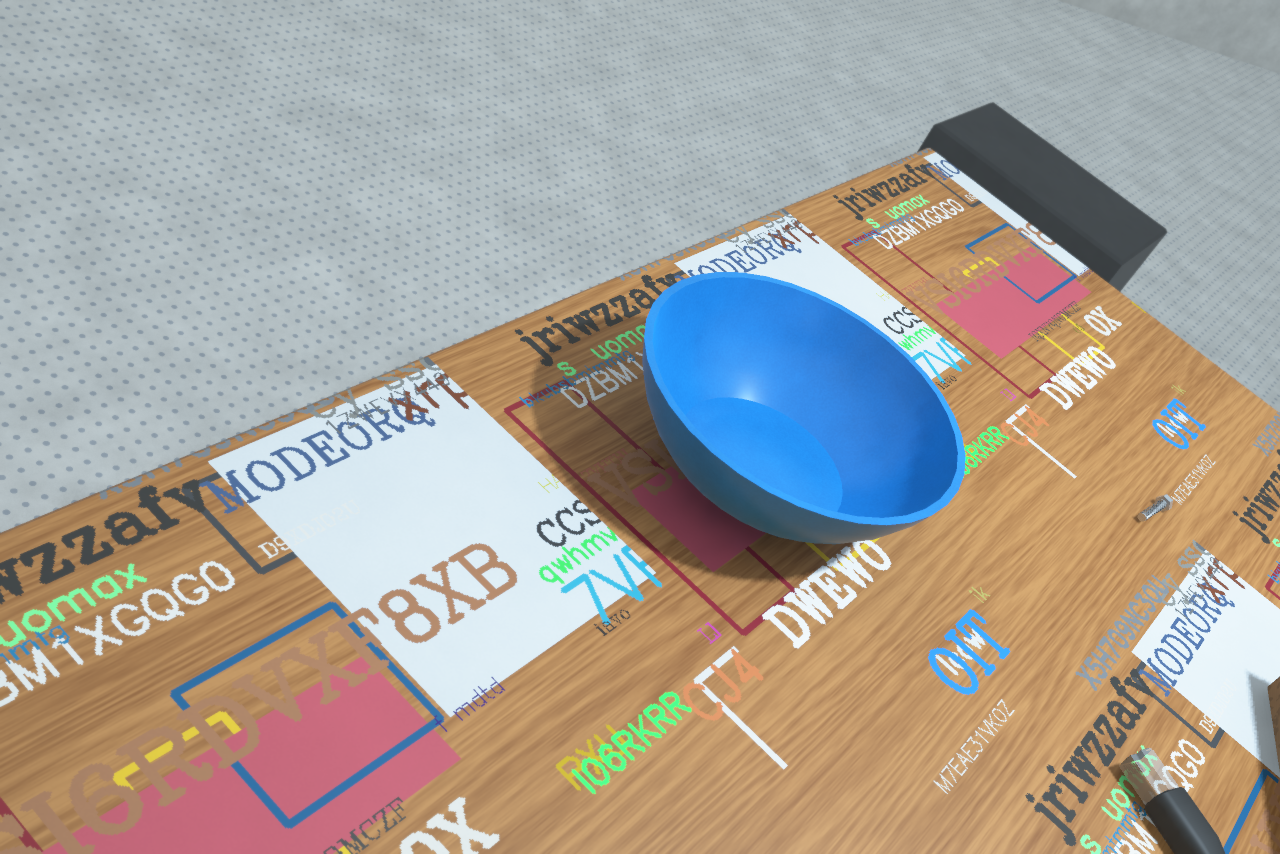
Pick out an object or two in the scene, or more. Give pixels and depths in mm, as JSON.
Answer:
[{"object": "plug", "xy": [1170, 806], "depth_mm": 430}, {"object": "bowl", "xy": [796, 411], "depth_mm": 510}]

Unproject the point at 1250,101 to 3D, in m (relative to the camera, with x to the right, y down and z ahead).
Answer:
(1.441, -0.768, 3.187)

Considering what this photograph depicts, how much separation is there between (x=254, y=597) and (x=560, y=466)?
119 mm

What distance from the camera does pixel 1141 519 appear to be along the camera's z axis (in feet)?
1.83

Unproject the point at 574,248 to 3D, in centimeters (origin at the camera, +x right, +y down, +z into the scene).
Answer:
(-8.1, -22.0, 166.3)

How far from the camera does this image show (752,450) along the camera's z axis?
0.49 meters

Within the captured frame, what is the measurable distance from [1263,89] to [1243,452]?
10.019ft

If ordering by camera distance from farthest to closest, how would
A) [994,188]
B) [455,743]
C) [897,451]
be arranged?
1. [994,188]
2. [897,451]
3. [455,743]

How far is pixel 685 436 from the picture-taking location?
0.42m

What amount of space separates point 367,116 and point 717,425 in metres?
1.32

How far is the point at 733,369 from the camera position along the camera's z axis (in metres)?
0.51

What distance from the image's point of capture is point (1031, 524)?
0.53 m

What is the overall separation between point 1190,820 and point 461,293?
1.18 metres

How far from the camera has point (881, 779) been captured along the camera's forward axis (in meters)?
0.41

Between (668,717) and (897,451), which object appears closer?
(668,717)

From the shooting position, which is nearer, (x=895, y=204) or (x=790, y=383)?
(x=790, y=383)

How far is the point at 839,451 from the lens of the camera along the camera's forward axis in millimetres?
502

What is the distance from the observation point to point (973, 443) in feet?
1.81
